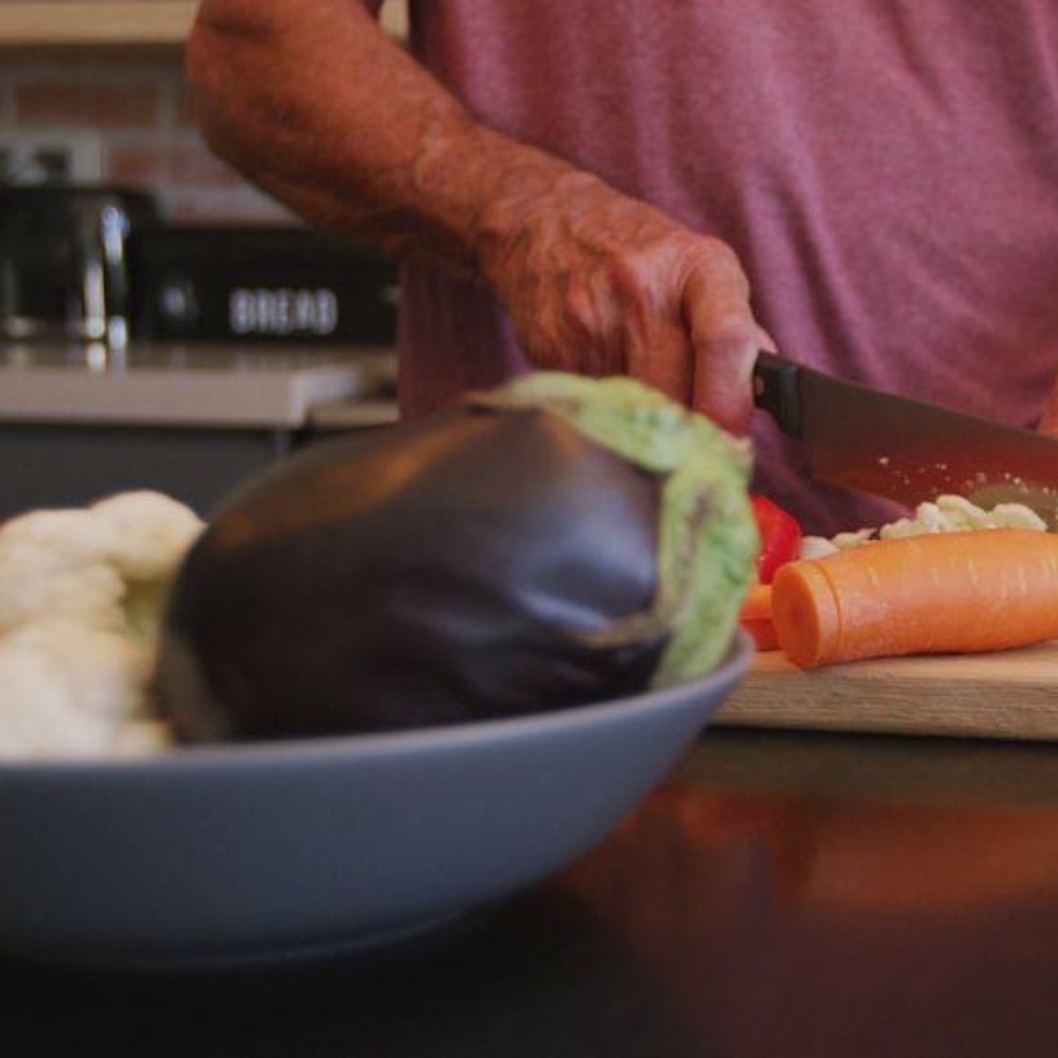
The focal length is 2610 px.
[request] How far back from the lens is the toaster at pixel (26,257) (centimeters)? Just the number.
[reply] 249.1
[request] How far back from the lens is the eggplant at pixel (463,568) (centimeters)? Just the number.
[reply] 59.6
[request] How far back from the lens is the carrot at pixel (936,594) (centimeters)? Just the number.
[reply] 96.3
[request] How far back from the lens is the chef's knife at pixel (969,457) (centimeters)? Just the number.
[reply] 111.3
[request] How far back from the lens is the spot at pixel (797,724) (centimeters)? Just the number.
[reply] 91.6
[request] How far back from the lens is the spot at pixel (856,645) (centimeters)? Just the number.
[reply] 93.5
